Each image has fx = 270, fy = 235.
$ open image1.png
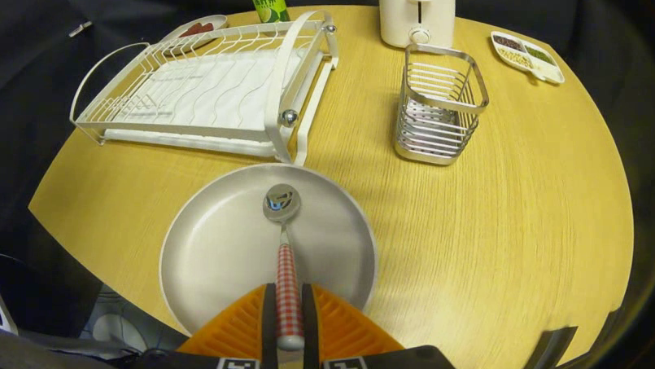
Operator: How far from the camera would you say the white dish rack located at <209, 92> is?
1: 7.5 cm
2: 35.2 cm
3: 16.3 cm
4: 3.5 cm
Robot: 2
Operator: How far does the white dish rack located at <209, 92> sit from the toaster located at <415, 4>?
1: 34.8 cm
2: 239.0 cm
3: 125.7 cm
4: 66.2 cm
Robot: 1
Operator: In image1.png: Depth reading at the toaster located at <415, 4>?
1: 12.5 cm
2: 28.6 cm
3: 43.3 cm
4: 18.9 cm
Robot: 2
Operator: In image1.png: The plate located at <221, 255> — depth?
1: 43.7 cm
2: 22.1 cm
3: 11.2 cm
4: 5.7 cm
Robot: 2
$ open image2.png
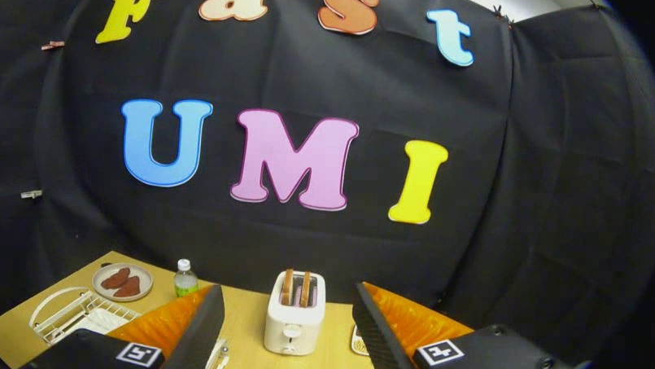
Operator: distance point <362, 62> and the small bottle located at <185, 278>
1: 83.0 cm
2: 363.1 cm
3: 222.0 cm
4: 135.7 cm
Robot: 1
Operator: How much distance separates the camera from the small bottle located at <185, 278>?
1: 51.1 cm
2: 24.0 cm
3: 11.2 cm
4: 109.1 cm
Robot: 1
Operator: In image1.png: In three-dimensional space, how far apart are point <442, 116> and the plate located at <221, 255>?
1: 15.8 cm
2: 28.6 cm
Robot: 2
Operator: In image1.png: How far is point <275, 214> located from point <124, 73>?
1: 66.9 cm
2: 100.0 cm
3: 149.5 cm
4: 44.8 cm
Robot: 4
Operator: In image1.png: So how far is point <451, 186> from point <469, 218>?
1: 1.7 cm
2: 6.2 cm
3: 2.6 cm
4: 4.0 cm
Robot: 4
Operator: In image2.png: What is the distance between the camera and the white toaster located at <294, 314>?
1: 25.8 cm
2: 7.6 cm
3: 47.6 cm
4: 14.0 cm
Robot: 3
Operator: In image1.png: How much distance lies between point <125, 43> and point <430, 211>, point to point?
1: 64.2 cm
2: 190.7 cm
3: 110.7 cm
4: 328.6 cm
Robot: 3
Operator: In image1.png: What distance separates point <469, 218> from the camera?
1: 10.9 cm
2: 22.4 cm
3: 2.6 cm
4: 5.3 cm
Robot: 2
